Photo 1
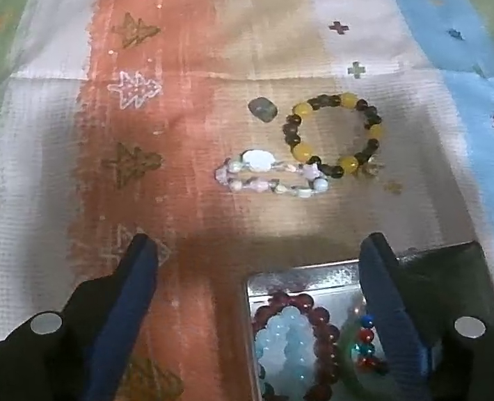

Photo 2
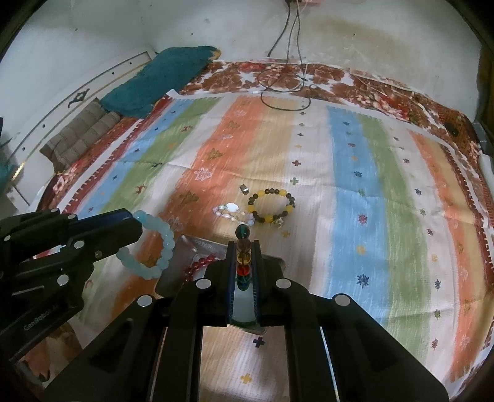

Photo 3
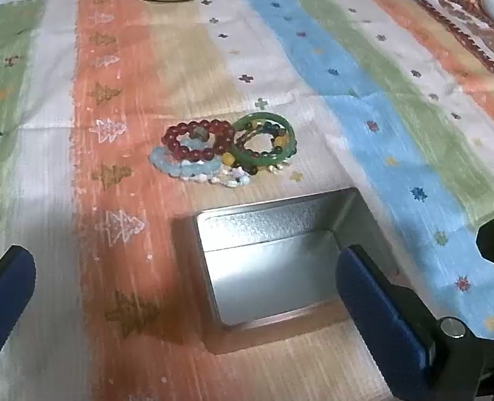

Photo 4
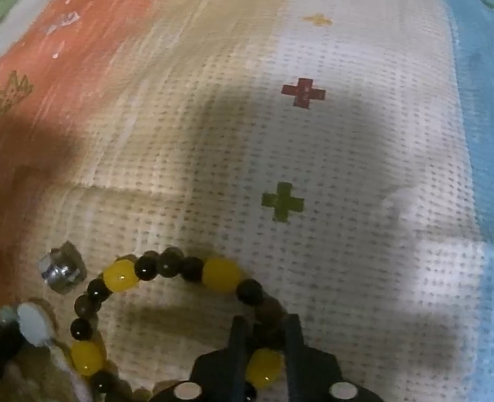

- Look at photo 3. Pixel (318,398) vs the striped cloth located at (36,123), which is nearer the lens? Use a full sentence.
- When pixel (318,398) and the striped cloth located at (36,123) are compared by distance to the camera, the closer is pixel (318,398).
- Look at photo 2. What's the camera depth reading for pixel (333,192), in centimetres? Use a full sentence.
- Measured from the camera, pixel (333,192) is 33.3cm away.
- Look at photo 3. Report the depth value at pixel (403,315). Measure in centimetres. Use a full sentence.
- The z-distance from the camera to pixel (403,315) is 8.2cm.
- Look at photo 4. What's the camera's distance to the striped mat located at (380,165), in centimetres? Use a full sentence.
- Relative to the camera, the striped mat located at (380,165) sits at a depth of 13.0cm.
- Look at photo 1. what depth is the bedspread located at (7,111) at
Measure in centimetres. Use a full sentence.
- From the lens, the bedspread located at (7,111) is about 28.7cm away.
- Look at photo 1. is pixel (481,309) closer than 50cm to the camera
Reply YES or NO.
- YES
